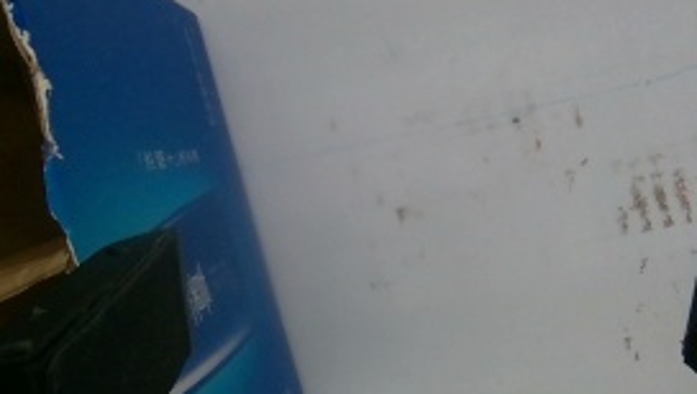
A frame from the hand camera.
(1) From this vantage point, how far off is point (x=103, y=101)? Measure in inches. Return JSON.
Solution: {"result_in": 6.8}
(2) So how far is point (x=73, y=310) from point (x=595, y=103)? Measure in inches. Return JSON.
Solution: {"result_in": 10.7}
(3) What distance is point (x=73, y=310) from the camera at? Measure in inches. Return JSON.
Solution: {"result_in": 2.8}
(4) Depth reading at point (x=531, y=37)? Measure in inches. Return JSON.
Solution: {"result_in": 10.9}
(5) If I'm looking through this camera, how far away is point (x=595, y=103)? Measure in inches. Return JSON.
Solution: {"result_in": 11.0}
